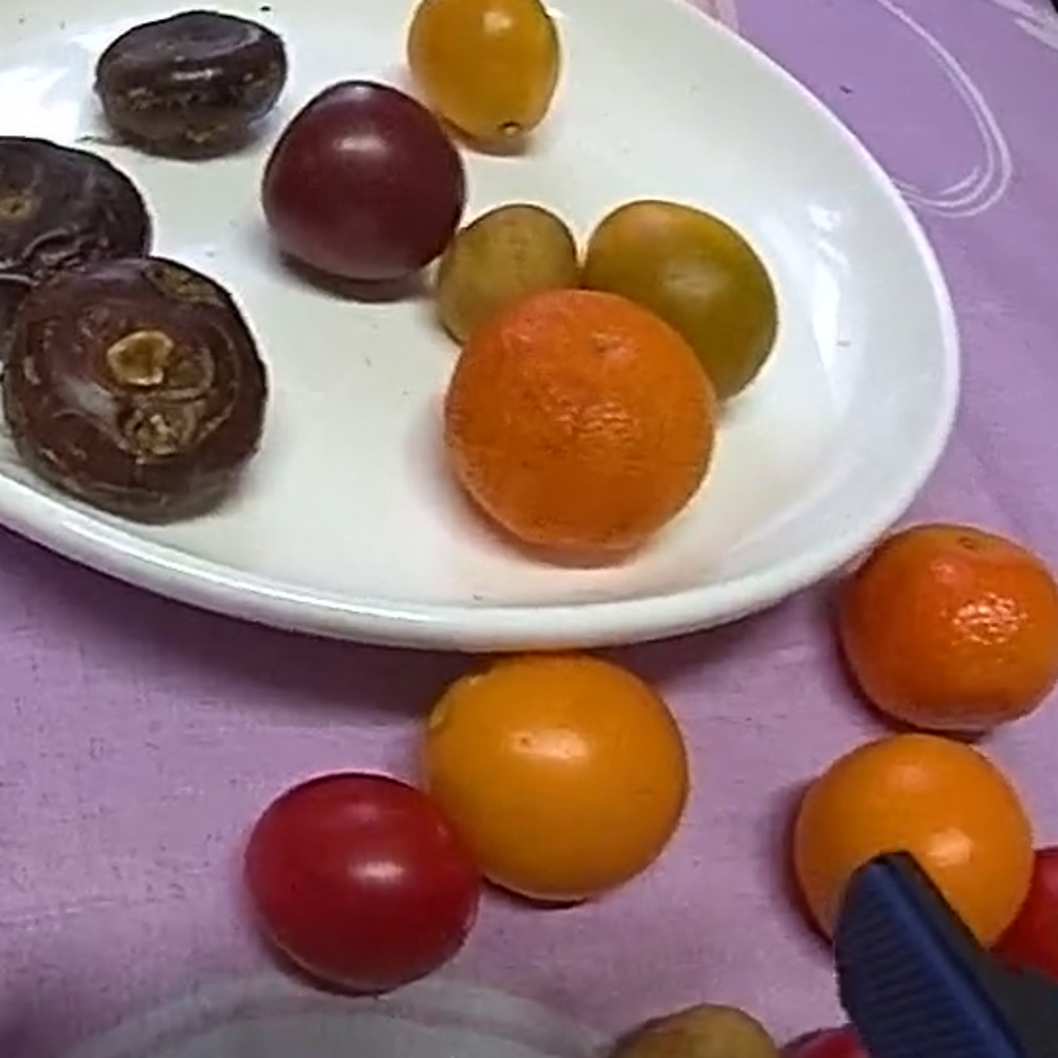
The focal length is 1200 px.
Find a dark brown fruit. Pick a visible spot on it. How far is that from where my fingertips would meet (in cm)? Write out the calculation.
Where the fingertips would meet: at (378, 858), depth ≈ 13.1 cm
Dark brown fruit: at (132, 385), depth ≈ 17.4 cm
Forward = object depth - fingertip depth = 17.4 - 13.1 = 4.3 cm
Right of the fingertips ≈ -3.6 cm
Down from the fingertips ≈ -5.9 cm
Total distance = √(forward² + right² + down²) = √(4.3² + (-3.6)² + (-5.9)²) = 8.1 cm
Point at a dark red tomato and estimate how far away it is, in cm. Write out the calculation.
Position in the image: (360, 876)
Edge pixels: (312, 780), (412, 980)
Size in pixels = √((412 - 312)² + (980 - 780)²) = 224 px
Physical size ≈ 2.9 cm
Distance from the camera = focal length × physical size / size in pixels = 1200 × 2.9 / 224 = 15.5 cm
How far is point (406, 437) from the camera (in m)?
0.212
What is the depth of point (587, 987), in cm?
16.4
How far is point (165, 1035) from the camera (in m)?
0.146
